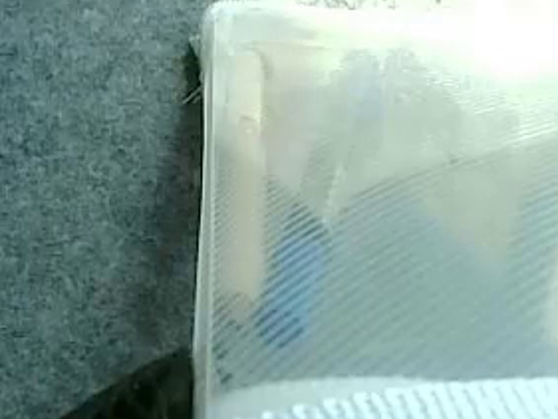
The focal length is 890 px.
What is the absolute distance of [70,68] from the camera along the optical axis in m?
0.28

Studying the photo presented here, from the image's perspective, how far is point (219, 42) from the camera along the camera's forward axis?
10.62 inches

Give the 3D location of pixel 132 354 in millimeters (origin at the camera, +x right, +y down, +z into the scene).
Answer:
(-44, 44, 265)

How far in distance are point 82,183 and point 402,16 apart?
0.373 ft

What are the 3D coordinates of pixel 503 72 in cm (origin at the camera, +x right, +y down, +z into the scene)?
(6.8, -4.1, 28.0)

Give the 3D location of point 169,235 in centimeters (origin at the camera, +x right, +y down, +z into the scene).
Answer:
(-3.4, 0.8, 27.5)

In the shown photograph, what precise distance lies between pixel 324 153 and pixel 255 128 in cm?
2.1

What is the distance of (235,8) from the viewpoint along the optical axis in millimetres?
283

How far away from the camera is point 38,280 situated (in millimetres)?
267

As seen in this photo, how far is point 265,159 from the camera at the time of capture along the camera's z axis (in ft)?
0.82

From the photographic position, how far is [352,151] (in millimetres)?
259

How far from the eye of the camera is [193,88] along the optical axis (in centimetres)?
28.4

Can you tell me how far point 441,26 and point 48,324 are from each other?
15.3 cm

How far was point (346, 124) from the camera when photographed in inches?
10.33

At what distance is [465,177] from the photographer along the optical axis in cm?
26.3
